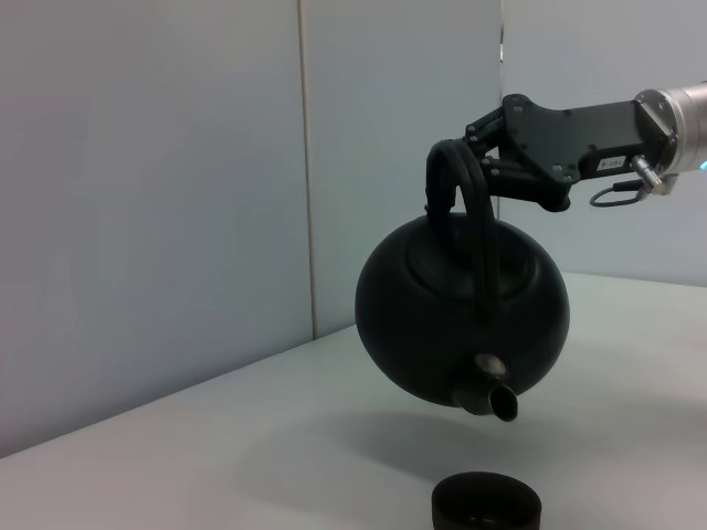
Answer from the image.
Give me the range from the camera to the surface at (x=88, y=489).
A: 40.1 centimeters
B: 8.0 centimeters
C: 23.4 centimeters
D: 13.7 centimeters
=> A
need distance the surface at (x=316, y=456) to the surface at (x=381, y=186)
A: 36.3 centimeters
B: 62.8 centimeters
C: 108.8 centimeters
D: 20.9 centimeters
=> A
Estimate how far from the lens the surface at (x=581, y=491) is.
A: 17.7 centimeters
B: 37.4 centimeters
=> B
